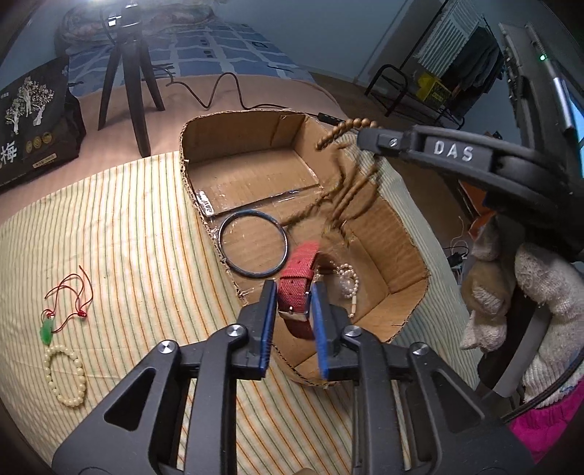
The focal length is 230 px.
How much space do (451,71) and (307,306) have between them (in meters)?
2.47

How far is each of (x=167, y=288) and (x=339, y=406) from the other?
196 mm

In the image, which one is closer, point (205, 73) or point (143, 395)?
point (143, 395)

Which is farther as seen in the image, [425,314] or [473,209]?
[473,209]

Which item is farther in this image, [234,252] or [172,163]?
[172,163]

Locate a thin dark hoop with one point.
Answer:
(252, 244)

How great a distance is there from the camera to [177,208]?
21.1cm

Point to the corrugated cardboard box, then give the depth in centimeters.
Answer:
(409,251), 21.8 centimeters

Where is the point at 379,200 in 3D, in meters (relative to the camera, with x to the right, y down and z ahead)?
(0.096, -0.034, 0.237)

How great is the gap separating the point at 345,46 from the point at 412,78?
2.110ft

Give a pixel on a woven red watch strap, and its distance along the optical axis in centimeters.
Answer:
[301,272], 11.9 centimeters

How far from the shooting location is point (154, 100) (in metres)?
0.27

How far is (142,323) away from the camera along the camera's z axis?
14.8 centimetres

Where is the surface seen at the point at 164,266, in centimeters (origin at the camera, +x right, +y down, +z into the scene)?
(-11.6, 3.2, 18.0)

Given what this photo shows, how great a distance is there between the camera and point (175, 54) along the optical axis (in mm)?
444

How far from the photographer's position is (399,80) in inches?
62.10

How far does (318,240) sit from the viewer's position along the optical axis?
0.25m

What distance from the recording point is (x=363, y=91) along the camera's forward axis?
1672mm

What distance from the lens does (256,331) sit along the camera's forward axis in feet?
0.26

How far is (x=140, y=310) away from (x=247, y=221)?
0.14m
